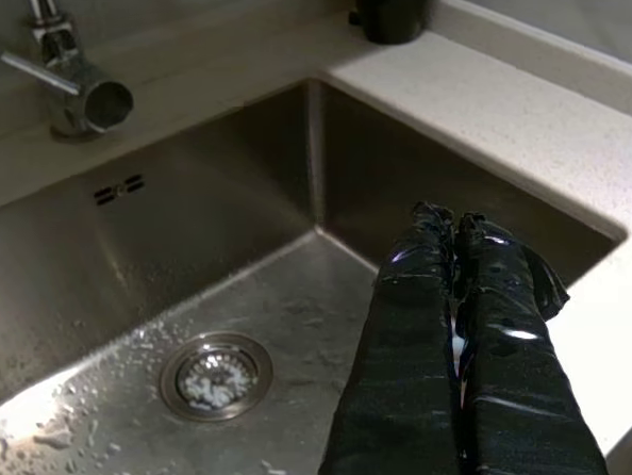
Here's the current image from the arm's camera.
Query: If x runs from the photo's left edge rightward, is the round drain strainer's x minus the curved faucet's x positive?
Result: yes
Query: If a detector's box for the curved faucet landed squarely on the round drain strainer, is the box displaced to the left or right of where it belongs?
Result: right
